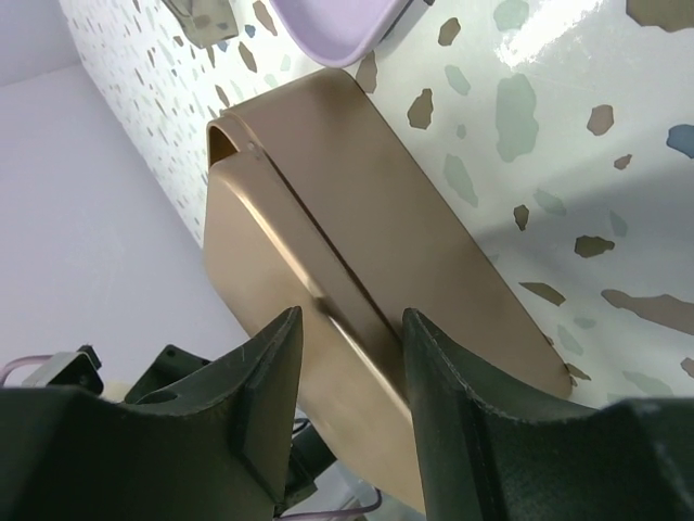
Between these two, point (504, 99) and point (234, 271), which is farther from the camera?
point (234, 271)

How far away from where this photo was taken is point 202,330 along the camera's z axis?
83.1 centimetres

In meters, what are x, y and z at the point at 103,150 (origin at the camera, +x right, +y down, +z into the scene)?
(-0.484, -0.224, 0.811)

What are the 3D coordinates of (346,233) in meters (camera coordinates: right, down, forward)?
(-0.003, -0.012, 0.157)

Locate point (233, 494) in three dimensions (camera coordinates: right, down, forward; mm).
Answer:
(-20, 38, 71)

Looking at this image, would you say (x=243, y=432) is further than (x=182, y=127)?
No

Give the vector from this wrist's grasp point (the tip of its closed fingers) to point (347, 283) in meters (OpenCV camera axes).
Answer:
(-0.001, -0.012, 0.001)

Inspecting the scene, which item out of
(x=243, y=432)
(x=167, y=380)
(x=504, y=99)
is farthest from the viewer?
(x=167, y=380)

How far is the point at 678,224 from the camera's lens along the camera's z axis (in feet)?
0.353

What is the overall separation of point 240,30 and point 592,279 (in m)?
0.219

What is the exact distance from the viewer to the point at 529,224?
146mm

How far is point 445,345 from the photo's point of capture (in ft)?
0.347

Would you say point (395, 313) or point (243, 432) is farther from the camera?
point (395, 313)

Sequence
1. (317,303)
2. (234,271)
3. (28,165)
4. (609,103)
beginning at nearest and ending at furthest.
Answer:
(609,103), (317,303), (234,271), (28,165)

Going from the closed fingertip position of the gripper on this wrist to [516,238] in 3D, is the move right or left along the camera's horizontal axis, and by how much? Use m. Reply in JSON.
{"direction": "right", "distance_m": 0.060}

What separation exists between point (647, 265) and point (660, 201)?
0.068 ft

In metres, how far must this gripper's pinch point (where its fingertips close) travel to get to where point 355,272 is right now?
0.016

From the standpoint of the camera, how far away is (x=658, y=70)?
9.4 cm

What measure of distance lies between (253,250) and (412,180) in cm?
7.0

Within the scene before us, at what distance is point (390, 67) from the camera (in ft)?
0.521

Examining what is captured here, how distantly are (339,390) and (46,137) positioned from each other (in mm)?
867

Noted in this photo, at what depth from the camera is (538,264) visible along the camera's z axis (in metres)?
0.153

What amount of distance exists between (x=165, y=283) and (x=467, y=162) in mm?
782

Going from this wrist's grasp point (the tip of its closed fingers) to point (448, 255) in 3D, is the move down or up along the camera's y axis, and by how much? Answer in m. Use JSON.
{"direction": "up", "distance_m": 0.022}

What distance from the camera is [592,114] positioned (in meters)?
0.110

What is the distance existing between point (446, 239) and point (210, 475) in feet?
0.425

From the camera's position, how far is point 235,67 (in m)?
0.264
